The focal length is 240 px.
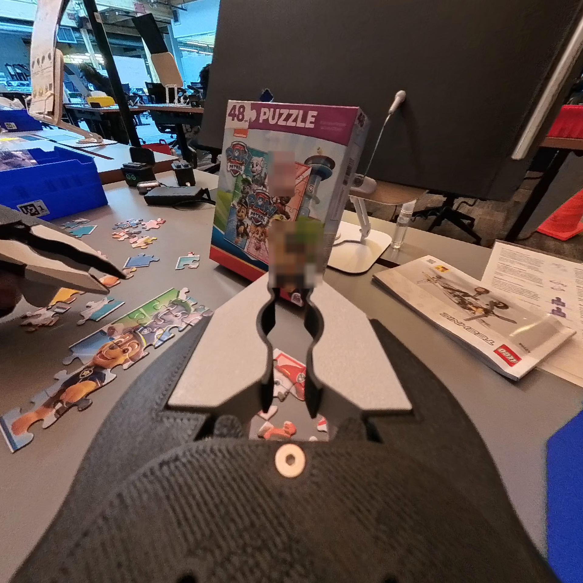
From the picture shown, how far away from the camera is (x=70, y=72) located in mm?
3403

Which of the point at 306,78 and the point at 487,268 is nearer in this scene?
the point at 306,78

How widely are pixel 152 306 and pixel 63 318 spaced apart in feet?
0.33

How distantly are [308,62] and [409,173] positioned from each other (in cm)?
19.8

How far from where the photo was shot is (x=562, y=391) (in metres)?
0.23

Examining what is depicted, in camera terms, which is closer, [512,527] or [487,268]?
[512,527]

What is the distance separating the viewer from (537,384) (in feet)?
0.79

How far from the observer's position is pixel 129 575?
37 millimetres

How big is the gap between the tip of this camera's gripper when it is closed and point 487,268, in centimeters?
39.7

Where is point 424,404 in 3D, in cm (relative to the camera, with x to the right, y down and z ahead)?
(3.5, 3.0, 6.4)

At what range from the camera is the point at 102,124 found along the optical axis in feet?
11.76

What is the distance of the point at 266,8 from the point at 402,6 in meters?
0.20

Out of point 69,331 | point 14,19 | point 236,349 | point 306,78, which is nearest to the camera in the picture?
point 236,349

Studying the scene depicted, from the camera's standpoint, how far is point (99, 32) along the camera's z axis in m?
1.15

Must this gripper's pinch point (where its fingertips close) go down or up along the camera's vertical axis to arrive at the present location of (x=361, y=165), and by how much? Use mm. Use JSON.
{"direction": "up", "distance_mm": 133}

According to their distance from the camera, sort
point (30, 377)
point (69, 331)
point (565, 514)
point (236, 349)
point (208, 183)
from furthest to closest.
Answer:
point (208, 183) > point (69, 331) > point (30, 377) > point (565, 514) > point (236, 349)

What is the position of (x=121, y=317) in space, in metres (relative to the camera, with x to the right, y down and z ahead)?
(-0.211, 0.033, 0.303)

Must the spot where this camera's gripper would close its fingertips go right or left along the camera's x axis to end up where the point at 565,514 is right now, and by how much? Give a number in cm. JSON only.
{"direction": "right", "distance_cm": 16.8}

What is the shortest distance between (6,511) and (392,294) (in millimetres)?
405

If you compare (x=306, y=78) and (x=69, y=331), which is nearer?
(x=69, y=331)

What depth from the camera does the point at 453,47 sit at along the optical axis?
0.746 feet

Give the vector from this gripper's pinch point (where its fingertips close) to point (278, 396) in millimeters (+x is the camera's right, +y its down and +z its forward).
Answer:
(-12, 112, 75)

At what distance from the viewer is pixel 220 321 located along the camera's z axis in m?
0.09

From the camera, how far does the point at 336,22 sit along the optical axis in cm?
28.2

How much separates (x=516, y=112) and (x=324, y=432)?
0.32 meters

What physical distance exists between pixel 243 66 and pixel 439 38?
10.49 inches

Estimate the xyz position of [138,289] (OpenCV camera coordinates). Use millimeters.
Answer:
(-217, -3, 348)
